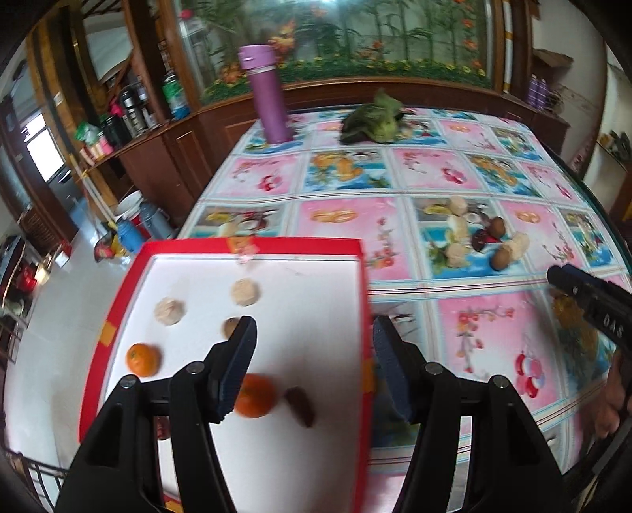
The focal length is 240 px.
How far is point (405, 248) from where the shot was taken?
24.3 centimetres

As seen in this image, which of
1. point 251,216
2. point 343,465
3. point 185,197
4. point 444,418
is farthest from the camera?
point 185,197

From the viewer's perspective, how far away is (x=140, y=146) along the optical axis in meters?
1.04

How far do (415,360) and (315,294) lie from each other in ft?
0.47

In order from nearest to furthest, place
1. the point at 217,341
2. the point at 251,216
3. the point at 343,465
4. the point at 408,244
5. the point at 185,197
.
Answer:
the point at 343,465, the point at 217,341, the point at 408,244, the point at 251,216, the point at 185,197

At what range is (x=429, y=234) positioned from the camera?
0.25 metres

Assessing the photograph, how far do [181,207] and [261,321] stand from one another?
1547 millimetres

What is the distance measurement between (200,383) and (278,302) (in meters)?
0.15

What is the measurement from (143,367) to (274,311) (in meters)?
0.13

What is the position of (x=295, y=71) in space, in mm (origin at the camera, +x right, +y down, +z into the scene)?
(-93, -990, 988)

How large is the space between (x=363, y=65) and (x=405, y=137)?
93.8cm

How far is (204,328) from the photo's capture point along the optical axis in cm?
20.4

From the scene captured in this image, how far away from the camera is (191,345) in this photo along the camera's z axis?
193mm

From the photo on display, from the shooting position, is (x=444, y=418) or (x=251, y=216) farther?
(x=251, y=216)

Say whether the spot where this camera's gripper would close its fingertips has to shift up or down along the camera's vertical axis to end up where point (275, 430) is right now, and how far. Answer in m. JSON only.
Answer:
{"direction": "down", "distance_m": 0.090}

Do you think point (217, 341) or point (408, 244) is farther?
point (408, 244)

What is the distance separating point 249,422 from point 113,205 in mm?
2108

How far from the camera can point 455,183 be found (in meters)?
0.30

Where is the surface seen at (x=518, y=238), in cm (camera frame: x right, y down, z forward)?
(22.9, -2.5, 19.8)

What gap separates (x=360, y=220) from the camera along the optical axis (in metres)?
0.28

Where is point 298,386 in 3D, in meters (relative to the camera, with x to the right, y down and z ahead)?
(-0.011, 0.096, 0.167)

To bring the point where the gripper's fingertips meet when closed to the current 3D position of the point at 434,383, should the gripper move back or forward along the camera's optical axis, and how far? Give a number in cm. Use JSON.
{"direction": "back", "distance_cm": 6.5}

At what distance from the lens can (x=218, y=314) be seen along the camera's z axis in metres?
0.21

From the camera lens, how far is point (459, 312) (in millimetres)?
188

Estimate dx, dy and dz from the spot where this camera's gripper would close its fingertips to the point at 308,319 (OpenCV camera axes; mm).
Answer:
(-3, 16, 73)

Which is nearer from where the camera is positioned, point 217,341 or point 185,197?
point 217,341

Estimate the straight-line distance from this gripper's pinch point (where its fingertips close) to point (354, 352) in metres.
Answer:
0.07
